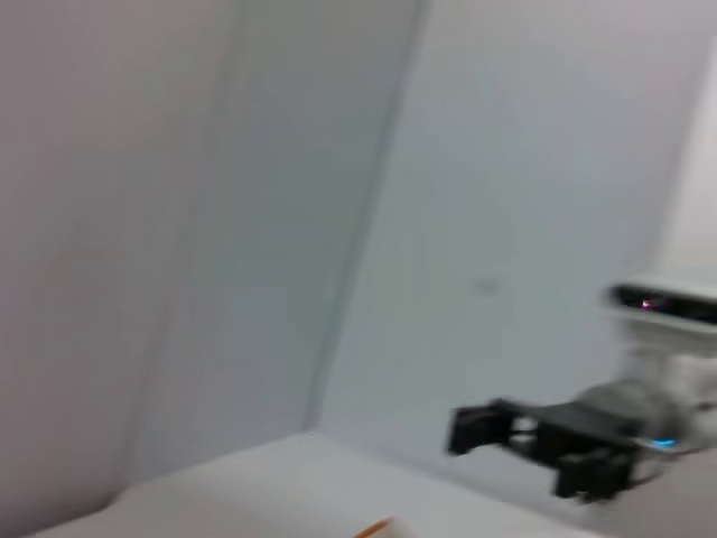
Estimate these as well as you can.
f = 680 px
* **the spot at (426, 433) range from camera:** 95.2 cm
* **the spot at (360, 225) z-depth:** 99.8 cm
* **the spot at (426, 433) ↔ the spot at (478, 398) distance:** 8.9 cm
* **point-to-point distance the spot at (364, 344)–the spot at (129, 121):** 54.0 cm
